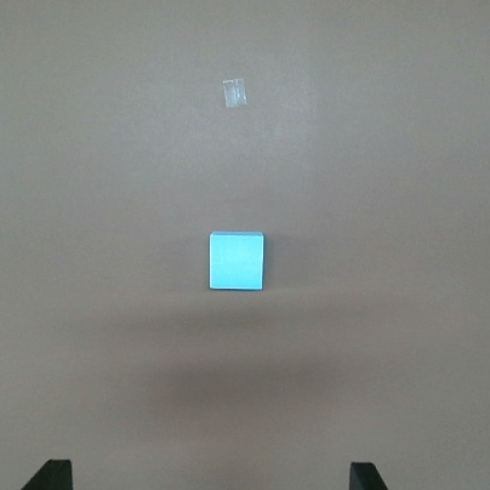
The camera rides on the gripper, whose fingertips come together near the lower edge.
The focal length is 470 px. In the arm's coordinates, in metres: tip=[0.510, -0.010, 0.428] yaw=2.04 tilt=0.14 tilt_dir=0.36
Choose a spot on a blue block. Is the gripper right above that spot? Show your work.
Blue block: at (234, 251)
Spot straight below the gripper: (238, 273)
Error right in the picture ≈ -0.004 m
Error up in the picture ≈ 0.025 m
Picture right, in the arm's axes = (cos(yaw), sin(yaw)) = (cos(2.04), sin(2.04)) = (-0.452, 0.892)
Picture up, in the arm's axes = (-sin(yaw), cos(yaw)) = (-0.892, -0.452)
Move = error right × picture right + error up × picture up = -0.004 × (-0.452, 0.892) + 0.025 × (-0.892, -0.452) = (-0.020, -0.015) m
Goal = tip + move = (0.510, -0.010) + (-0.020, -0.015) = (0.490, -0.025) m
Length of the move = √((-0.020)² + (-0.015)²) = 0.025 m
Lined up (within 0.02 m)? 0.025 ≥ 0.02, so no
